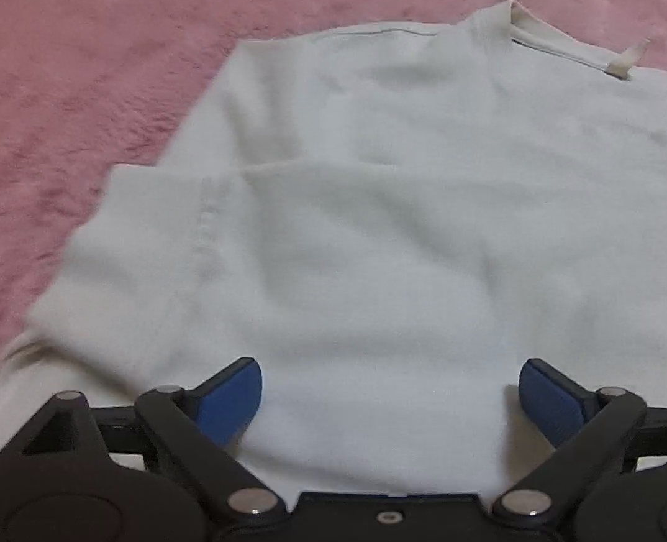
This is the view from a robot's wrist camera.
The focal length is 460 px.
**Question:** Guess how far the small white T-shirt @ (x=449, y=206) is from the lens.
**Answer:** 7.3 inches

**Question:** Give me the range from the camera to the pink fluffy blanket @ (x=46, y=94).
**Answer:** 11.3 inches

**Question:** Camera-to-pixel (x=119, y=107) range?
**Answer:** 10.3 inches

